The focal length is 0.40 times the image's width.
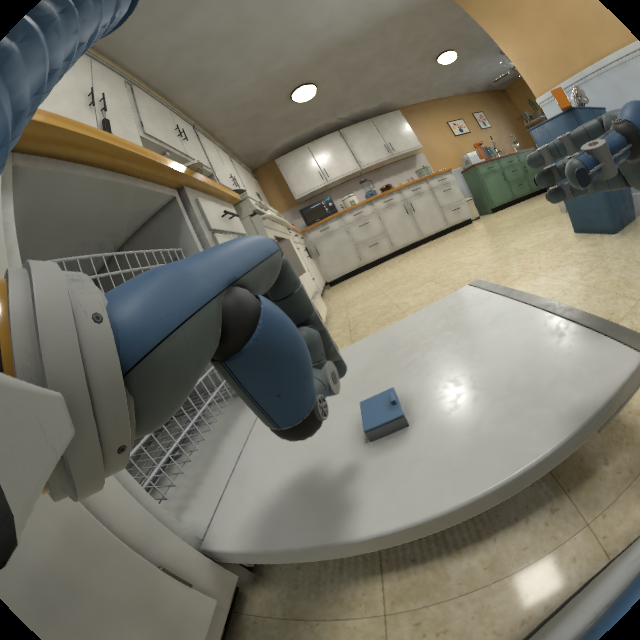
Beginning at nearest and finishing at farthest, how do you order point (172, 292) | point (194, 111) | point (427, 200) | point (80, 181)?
1. point (172, 292)
2. point (80, 181)
3. point (194, 111)
4. point (427, 200)

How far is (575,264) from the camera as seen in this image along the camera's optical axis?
2.260ft

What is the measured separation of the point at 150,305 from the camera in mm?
74

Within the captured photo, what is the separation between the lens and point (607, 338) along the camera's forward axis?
7.91 inches

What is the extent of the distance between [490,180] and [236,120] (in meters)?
3.787

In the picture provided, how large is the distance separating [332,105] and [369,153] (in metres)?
0.944

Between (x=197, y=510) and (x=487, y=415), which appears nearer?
(x=487, y=415)

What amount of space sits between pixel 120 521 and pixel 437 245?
327.9cm

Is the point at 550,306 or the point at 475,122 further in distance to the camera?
the point at 475,122

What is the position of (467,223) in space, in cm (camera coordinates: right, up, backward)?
(223.6, 146.3, -324.1)

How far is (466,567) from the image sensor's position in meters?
0.189

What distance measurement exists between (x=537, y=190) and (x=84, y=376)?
17.799ft

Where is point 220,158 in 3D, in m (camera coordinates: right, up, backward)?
(-1.043, 1.693, -2.169)

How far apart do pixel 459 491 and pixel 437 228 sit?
372.2 cm

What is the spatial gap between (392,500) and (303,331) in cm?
22.2

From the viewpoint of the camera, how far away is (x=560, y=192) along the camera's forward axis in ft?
0.709

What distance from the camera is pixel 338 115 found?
300.3cm

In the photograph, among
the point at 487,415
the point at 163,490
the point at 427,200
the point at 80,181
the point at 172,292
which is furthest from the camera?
the point at 427,200

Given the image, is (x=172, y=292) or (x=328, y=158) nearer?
(x=172, y=292)

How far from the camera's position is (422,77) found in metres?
2.322

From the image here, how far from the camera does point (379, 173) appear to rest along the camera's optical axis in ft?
11.883

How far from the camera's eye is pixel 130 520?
17.7 centimetres

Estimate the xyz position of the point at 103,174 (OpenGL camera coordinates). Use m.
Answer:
(-0.484, 0.325, -0.358)
